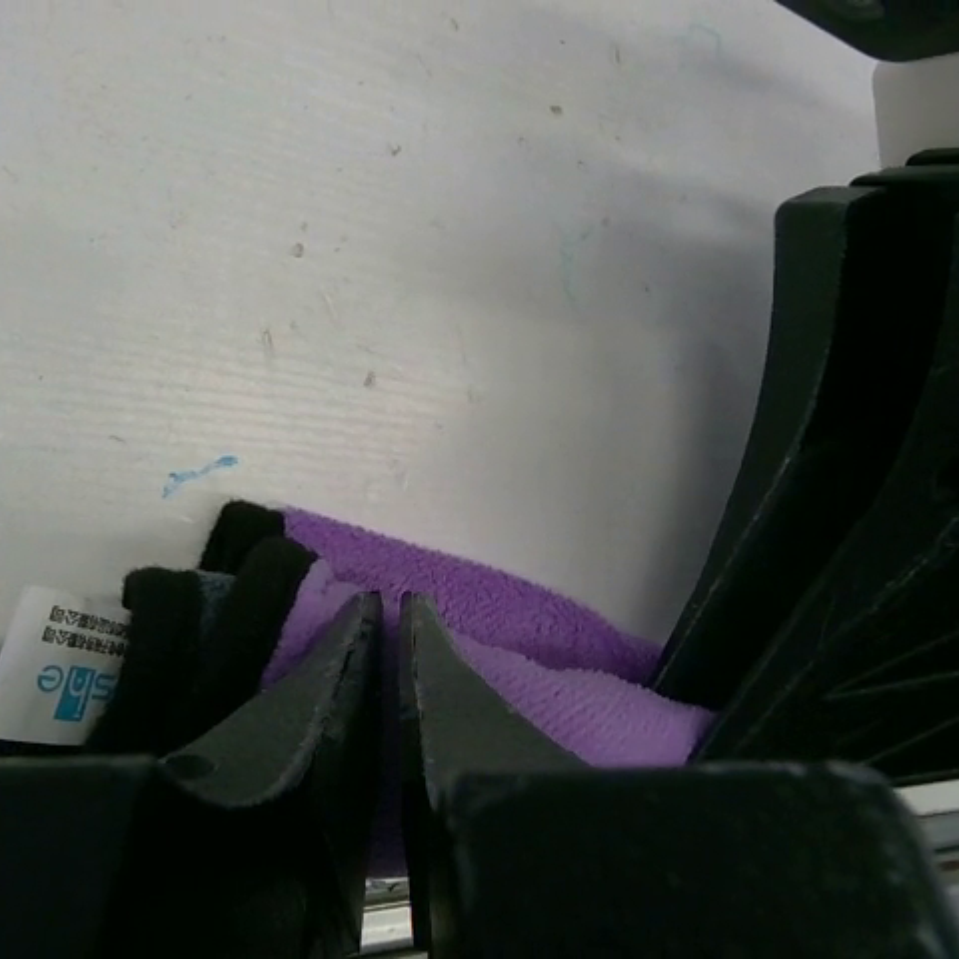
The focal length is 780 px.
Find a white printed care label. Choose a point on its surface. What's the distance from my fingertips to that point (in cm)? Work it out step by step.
Where the fingertips would meet: at (391, 614), depth ≈ 14.8 cm
White printed care label: at (64, 648), depth ≈ 13.7 cm
Forward = object depth − fingertip depth = 13.7 − 14.8 = -1.1 cm
Right of the fingertips ≈ -5.8 cm
Down from the fingertips ≈ 0.4 cm
Total distance = √(forward² + right² + down²) = √((-1.1)² + (-5.8)² + 0.4²) = 5.9 cm
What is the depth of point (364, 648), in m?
0.123
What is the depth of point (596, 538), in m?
0.194
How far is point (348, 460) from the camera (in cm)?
16.9
